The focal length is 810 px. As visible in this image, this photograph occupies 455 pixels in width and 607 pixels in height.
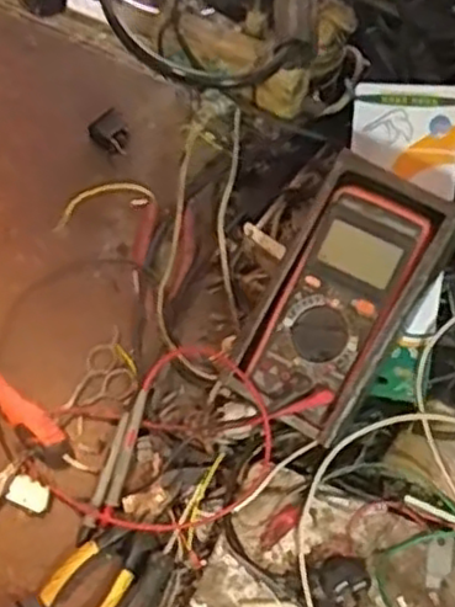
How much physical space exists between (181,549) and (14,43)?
53.6 centimetres

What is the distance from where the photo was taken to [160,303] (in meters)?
0.705

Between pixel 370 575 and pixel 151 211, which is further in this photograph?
pixel 151 211

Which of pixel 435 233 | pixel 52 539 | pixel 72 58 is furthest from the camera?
pixel 72 58

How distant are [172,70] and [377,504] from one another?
361mm

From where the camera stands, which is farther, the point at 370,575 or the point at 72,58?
the point at 72,58

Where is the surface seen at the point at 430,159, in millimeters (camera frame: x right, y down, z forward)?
(165, -117, 653)

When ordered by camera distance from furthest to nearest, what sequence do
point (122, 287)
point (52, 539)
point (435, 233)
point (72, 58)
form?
1. point (72, 58)
2. point (122, 287)
3. point (52, 539)
4. point (435, 233)

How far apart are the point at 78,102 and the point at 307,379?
383 mm

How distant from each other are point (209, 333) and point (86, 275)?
0.123 meters

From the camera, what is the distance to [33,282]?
74.2cm

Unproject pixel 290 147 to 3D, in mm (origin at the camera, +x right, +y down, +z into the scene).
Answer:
(60, -148, 770)

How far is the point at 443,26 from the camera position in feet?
2.400

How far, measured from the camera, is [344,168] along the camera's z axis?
628mm

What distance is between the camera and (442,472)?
625mm

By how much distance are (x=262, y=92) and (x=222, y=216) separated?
120mm

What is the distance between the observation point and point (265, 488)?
636mm

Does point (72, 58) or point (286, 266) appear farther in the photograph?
point (72, 58)

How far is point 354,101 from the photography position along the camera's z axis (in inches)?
26.28

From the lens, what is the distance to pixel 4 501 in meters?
0.649

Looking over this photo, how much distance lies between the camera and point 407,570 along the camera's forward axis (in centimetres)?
60.9

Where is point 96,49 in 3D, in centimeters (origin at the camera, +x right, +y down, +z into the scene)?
(-13.3, -26.0, 85.2)

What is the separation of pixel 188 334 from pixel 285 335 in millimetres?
115
